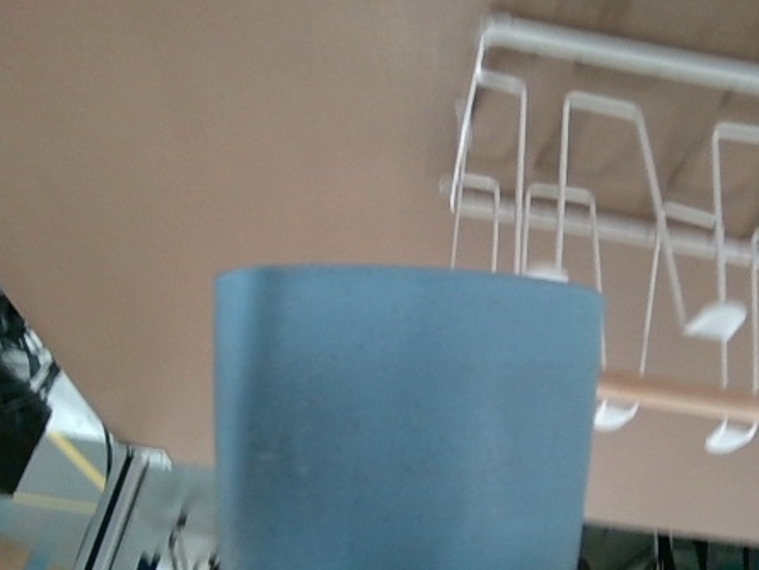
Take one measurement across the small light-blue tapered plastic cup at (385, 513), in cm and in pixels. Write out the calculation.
Physical size ≈ 6.2 cm
Endpoints: (219, 513), (582, 513)
Size in pixels = 582 − 219 = 363 px
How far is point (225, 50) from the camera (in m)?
0.378
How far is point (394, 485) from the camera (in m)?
0.097
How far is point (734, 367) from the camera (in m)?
0.606
